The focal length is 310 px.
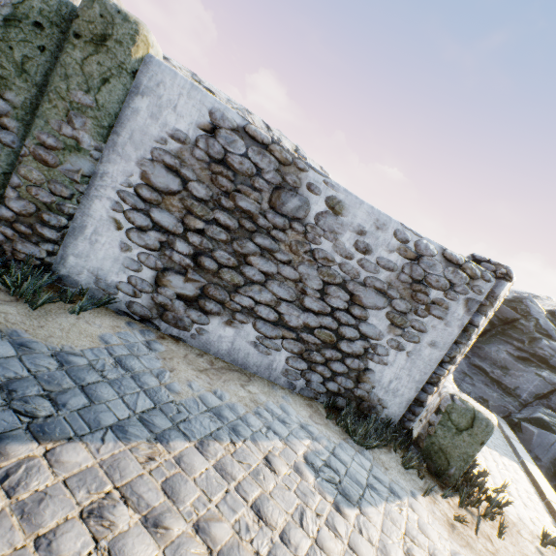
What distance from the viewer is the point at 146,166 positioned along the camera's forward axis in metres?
3.85

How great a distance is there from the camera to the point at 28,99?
3610 mm

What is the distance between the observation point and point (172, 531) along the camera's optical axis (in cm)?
205

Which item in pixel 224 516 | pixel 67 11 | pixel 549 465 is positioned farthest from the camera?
pixel 549 465

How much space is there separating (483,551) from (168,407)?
3974 mm

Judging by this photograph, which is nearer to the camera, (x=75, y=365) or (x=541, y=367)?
(x=75, y=365)

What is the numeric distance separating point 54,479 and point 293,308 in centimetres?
303

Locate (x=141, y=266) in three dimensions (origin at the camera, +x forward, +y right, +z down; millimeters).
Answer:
(4108, -1765, -143)

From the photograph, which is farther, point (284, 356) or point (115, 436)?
point (284, 356)

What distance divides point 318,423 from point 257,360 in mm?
1205

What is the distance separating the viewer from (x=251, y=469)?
2866 millimetres

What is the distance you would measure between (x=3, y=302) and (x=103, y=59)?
2772mm

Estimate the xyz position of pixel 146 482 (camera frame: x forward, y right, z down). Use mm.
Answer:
(2260, -948, 1487)

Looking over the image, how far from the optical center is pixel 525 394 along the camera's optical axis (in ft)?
33.8

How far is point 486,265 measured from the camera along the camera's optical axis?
15.3ft

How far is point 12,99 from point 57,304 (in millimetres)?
2339

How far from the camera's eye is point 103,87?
3511 mm

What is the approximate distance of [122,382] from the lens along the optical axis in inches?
121

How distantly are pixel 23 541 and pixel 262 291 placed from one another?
3.12m

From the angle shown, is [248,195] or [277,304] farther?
[277,304]

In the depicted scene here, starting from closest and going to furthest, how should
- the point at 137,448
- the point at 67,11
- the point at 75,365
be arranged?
the point at 137,448, the point at 75,365, the point at 67,11

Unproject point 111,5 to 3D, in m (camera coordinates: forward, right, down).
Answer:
(3.38, -1.74, -2.87)

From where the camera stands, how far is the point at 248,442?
10.4 feet
